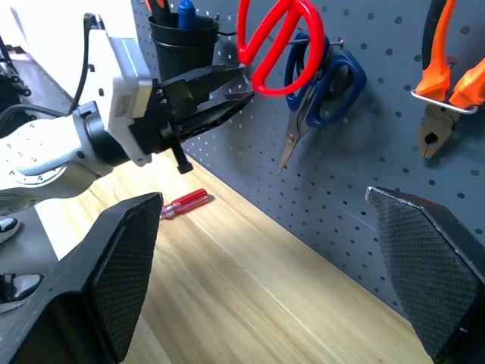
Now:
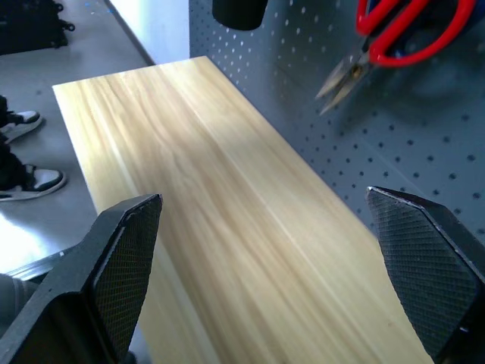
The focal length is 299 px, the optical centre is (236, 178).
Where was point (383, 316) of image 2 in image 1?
[371, 353]
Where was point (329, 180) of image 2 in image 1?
[296, 232]
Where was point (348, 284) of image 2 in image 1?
[331, 328]
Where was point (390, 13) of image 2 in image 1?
[299, 94]
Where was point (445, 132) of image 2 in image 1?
[373, 173]
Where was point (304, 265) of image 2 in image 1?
[286, 317]
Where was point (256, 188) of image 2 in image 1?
[231, 252]
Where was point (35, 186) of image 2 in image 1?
[14, 295]
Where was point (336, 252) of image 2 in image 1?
[314, 298]
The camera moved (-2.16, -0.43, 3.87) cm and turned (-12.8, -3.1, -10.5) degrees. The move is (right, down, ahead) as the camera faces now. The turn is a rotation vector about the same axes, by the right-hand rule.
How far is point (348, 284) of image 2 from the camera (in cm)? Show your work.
Same point in image 1: (331, 328)
Lens distortion: small
Corrected for the turn = (331, 328) rotated by (12.8, 3.1, 10.5) degrees = (319, 268)
Parallax in x = 319 - 348 = -29 px
Pixels from centre = 319 - 236 = 83 px
Depth = (focal length * move right - pixels from centre * move ahead) / parallax = (299 * (-2.16) - 83 * 3.87) / (-29) = (-645.84 - 321.21) / (-29) = -967.05 / (-29) = 33.3 cm
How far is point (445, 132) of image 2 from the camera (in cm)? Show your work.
Same point in image 1: (373, 173)
Lens distortion: too large to triangulate
Depth by eye ~ 27.5 cm
